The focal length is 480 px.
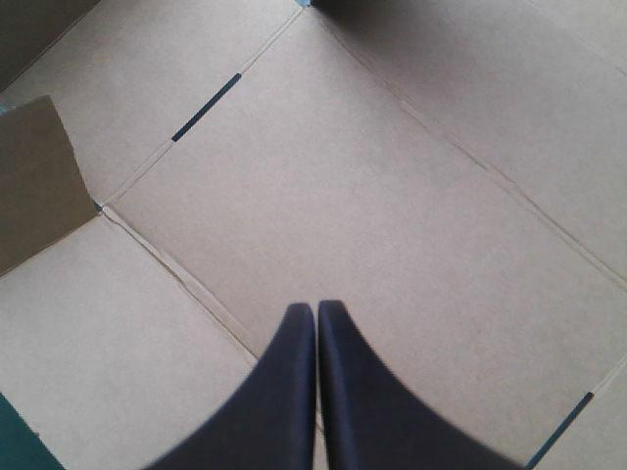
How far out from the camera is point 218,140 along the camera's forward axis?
13.97 inches

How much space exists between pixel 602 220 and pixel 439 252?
10.2 centimetres

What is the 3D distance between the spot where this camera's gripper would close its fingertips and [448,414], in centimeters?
19.5

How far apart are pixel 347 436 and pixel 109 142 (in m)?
0.347

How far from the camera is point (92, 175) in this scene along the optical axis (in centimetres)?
35.7

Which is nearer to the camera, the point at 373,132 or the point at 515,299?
the point at 515,299

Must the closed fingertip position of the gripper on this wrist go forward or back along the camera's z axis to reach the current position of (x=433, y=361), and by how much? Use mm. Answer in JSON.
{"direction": "forward", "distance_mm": 168}

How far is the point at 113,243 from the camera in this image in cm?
33.8

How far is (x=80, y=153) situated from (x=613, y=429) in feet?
1.267

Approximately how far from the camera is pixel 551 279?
0.296 m

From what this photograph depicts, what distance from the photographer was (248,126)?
1.166ft

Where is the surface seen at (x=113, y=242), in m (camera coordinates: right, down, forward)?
(-0.136, 0.022, 0.338)

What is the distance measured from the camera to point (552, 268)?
0.298 meters

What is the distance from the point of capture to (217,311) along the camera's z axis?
313 mm

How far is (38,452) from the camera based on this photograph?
299 millimetres

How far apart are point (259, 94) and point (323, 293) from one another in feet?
0.516

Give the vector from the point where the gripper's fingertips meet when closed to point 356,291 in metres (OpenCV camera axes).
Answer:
(0.028, 0.020, 0.187)

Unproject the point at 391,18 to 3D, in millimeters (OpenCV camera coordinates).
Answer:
(62, -147, 371)

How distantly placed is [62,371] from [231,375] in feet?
0.364

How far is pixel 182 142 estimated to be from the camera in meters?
0.358

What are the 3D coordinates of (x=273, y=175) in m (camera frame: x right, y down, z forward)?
(-0.025, -0.025, 0.340)

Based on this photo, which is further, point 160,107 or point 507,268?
point 160,107

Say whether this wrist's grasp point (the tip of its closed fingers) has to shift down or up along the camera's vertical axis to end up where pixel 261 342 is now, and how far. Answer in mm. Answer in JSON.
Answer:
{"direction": "down", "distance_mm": 51}

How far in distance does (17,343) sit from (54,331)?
2.6 cm

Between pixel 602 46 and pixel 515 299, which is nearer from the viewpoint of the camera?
pixel 515 299
